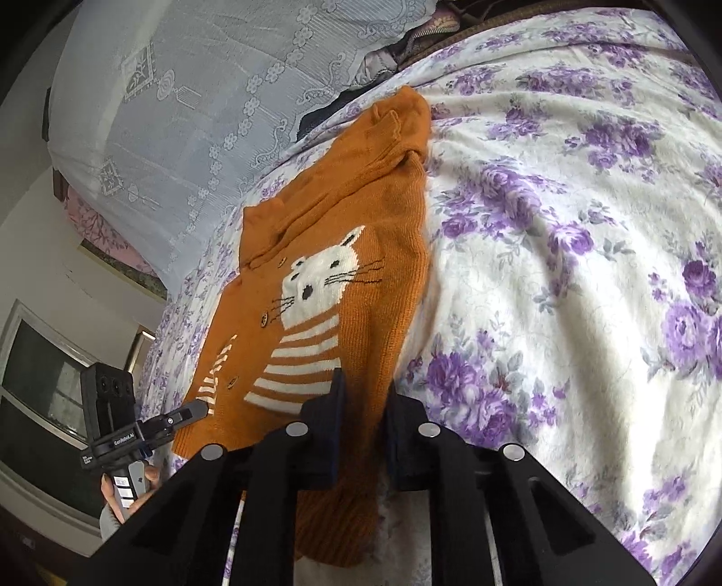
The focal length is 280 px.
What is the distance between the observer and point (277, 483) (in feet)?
0.182

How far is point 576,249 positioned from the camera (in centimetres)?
7.6

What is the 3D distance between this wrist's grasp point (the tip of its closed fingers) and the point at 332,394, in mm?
31

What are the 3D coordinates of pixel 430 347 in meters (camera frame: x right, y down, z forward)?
(0.026, 0.016, 0.105)

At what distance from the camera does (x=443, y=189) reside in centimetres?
15.3

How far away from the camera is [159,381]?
0.473 meters

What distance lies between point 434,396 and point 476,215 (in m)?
0.086

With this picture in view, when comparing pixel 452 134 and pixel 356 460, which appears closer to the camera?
pixel 356 460

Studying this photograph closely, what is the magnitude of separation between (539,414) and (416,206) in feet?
0.405

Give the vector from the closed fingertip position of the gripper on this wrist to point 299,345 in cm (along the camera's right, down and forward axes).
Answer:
(-3.8, -1.4, 3.0)

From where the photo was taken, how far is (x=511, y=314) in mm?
90

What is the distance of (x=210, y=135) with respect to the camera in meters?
0.553

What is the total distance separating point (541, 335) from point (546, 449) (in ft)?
0.124

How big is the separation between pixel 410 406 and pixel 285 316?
0.121 m

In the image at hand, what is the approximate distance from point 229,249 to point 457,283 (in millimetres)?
457

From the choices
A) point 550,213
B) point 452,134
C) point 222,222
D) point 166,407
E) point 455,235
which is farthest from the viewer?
point 222,222

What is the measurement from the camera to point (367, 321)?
130mm

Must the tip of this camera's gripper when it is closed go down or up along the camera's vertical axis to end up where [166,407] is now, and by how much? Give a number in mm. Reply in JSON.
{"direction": "down", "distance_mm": 119}

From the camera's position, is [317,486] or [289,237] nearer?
[317,486]

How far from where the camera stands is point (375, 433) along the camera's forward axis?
9.7cm

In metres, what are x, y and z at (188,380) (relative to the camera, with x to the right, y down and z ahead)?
(-0.223, 0.094, 0.297)

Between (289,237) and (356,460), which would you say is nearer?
(356,460)

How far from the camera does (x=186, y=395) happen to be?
267 mm

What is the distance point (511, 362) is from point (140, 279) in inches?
78.11

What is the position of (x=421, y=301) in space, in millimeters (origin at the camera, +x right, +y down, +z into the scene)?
(25, -2, 117)

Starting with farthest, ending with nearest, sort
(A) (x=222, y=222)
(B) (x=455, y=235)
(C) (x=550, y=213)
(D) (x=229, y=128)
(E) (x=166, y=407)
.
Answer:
(A) (x=222, y=222)
(D) (x=229, y=128)
(E) (x=166, y=407)
(B) (x=455, y=235)
(C) (x=550, y=213)

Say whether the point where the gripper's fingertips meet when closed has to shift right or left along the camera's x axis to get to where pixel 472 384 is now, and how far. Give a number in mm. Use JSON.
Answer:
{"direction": "right", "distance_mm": 37}
